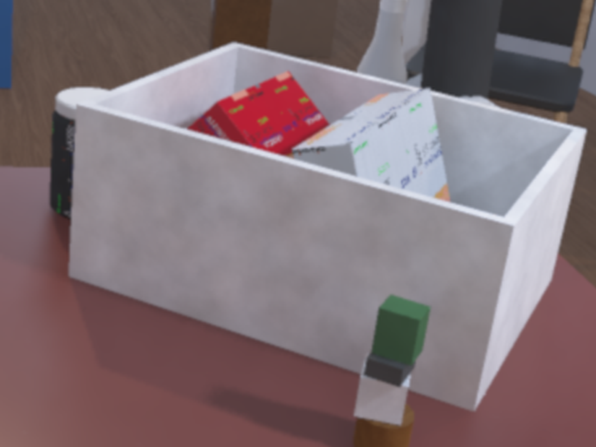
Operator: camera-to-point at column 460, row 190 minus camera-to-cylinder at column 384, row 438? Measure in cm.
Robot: ~34.2 centimeters
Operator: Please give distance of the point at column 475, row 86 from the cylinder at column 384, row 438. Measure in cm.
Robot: ~51.3 centimeters
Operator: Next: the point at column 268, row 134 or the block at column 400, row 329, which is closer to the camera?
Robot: the block at column 400, row 329
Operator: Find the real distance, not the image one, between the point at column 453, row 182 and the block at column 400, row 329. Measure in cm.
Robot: ~39.7 centimeters
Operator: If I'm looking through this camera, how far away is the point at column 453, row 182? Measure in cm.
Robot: ~117.7 centimeters
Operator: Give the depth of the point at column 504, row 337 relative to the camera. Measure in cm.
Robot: ~96.9 centimeters
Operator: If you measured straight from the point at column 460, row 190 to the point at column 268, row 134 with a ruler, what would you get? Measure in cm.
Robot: ~23.0 centimeters
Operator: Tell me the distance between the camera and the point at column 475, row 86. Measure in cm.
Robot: ~122.1 centimeters
